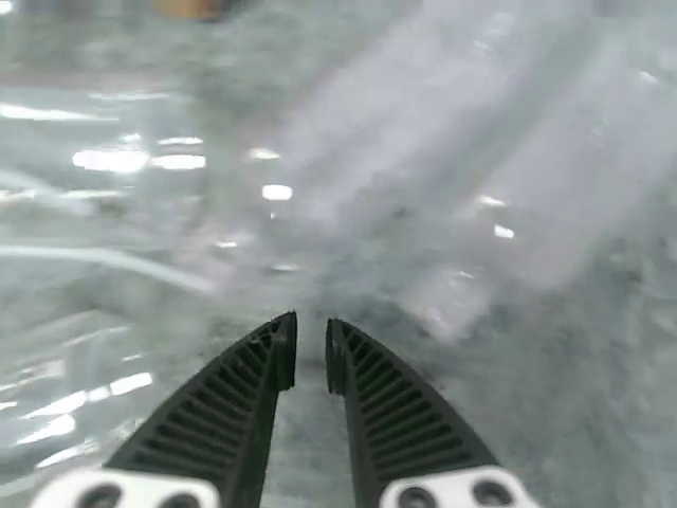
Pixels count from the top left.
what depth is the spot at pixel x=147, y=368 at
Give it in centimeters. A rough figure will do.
~15cm
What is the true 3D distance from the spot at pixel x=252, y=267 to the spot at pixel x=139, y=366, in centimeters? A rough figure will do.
~5cm
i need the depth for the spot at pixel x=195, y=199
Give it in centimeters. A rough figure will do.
~15cm
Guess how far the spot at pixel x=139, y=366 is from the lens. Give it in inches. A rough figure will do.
~6in
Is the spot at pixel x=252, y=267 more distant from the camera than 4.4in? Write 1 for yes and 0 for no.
1
